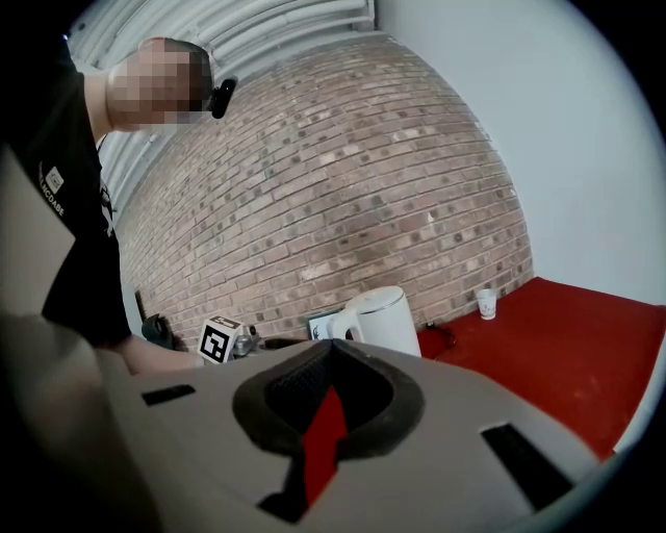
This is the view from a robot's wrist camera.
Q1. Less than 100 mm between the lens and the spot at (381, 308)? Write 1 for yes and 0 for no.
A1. 0

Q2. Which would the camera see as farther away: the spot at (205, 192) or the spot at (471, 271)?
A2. the spot at (205, 192)

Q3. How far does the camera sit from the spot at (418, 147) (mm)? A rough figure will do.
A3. 501 mm

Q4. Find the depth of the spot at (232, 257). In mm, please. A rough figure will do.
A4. 647 mm

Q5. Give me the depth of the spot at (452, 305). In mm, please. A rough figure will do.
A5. 524 mm

